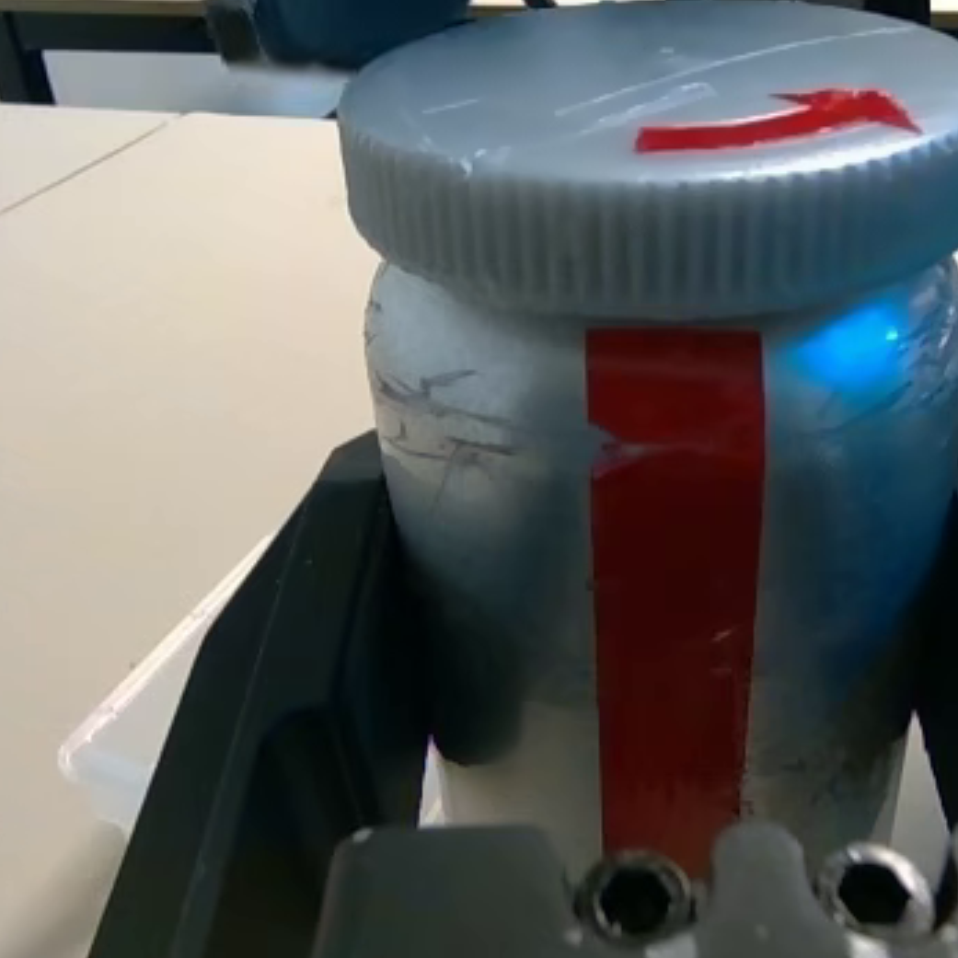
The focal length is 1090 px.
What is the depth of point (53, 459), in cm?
41.6
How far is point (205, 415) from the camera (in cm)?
44.6
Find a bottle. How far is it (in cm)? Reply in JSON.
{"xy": [666, 531], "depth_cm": 8.4}
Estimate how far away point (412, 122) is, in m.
0.08
